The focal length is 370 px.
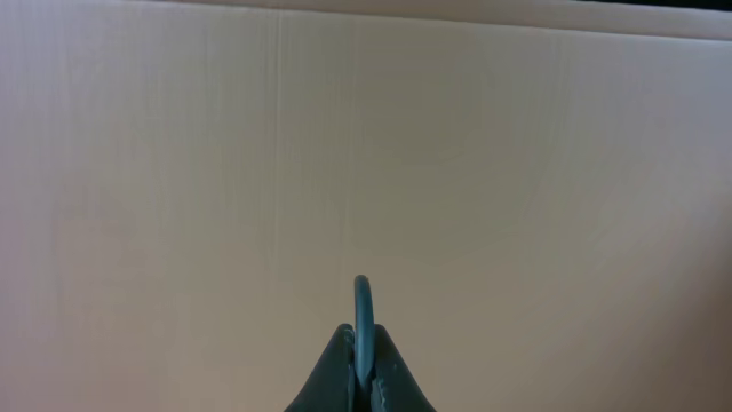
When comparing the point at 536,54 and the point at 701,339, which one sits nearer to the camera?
the point at 536,54

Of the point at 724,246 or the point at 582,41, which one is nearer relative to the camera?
the point at 582,41

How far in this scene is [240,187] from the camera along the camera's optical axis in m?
0.479

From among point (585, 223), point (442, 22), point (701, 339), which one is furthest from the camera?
point (701, 339)

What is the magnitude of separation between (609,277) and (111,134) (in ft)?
2.265

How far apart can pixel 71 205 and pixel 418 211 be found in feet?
1.497

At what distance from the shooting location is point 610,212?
495 millimetres

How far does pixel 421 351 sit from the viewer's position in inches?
21.49

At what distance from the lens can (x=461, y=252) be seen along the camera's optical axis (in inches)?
19.93

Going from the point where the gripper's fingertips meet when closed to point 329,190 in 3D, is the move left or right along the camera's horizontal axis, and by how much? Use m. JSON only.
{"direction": "left", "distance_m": 0.042}

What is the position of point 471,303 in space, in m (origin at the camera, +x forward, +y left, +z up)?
(0.527, -0.156, -0.141)

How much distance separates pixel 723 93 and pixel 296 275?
1.937 feet

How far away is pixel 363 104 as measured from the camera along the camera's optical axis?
44.9cm

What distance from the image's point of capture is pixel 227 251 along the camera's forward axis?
50.3cm

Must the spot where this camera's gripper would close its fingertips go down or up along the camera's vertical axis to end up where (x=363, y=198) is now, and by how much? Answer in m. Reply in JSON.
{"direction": "up", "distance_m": 0.043}

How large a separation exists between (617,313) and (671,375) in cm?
15.0

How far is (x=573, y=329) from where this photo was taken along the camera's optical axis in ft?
1.770

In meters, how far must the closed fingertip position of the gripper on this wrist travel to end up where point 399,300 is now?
0.444

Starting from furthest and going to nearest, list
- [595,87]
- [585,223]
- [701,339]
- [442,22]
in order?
1. [701,339]
2. [585,223]
3. [595,87]
4. [442,22]

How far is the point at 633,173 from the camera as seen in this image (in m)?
0.482

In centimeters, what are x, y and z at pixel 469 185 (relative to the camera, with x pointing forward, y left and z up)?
(48.3, -13.9, 2.5)

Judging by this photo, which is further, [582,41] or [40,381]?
[40,381]

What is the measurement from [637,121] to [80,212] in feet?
2.396

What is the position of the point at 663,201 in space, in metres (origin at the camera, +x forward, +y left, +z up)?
(0.492, -0.404, 0.004)

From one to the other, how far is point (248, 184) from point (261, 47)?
16.7cm

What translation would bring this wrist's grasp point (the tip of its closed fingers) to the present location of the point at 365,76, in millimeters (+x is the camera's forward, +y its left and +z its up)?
(344, -4, 187)

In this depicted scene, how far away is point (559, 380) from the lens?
1.845 ft
